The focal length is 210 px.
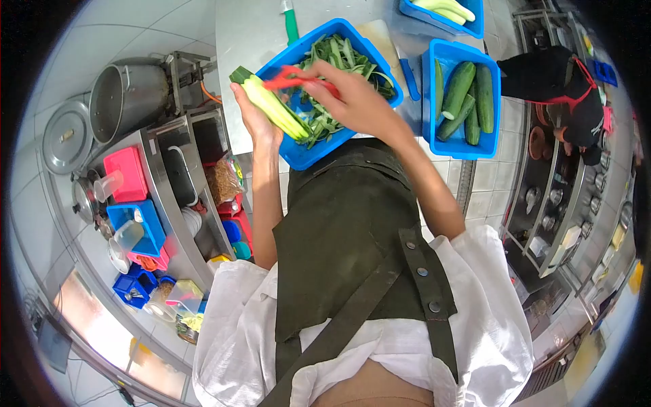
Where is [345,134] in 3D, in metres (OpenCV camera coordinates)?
(0.034, -0.170, 0.436)

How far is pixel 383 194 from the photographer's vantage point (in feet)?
1.166

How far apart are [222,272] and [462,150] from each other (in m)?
0.666

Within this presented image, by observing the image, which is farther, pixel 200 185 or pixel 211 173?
pixel 211 173

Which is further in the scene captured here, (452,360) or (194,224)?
(194,224)

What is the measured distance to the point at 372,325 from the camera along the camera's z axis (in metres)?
0.185

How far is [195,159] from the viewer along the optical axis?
0.855 metres

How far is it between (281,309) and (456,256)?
24.6 centimetres

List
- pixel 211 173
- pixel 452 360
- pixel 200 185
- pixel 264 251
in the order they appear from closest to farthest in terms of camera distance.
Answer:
pixel 452 360, pixel 264 251, pixel 200 185, pixel 211 173

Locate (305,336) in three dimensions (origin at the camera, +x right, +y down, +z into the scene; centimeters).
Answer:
(-2.5, 12.8, 18.5)

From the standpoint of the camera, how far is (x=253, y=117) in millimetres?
294

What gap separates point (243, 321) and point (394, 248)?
227 millimetres

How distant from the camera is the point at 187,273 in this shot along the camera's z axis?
952 mm

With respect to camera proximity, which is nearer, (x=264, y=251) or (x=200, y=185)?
(x=264, y=251)

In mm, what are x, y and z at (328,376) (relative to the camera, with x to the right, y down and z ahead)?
(-1, 140, 135)

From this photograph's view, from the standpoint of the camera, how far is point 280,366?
0.538 feet

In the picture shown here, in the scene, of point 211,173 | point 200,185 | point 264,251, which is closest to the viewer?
point 264,251

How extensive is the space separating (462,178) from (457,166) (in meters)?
0.345

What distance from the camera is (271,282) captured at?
0.256m

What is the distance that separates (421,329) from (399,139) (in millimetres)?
238

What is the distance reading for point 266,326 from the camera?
19.7cm

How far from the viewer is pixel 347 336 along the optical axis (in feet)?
0.595

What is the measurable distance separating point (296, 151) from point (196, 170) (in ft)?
2.170
